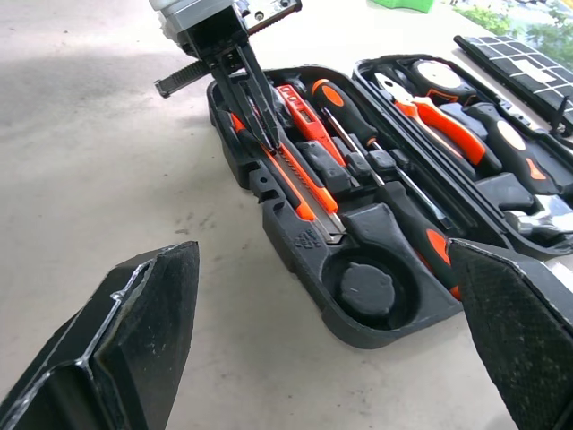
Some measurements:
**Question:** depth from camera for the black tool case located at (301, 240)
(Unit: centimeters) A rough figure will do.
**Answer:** around 21 cm

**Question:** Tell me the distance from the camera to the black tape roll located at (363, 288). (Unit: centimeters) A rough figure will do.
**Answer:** around 21 cm

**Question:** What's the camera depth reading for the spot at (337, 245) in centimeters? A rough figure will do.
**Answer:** around 22 cm

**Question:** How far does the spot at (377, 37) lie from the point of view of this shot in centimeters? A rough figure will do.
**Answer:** around 43 cm

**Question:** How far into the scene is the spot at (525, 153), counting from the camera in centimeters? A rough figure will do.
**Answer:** around 29 cm

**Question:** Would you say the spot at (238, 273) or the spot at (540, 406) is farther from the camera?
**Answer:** the spot at (238, 273)

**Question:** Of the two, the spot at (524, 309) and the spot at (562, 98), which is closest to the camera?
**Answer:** the spot at (524, 309)

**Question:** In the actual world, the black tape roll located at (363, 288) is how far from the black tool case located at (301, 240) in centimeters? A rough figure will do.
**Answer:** around 5 cm

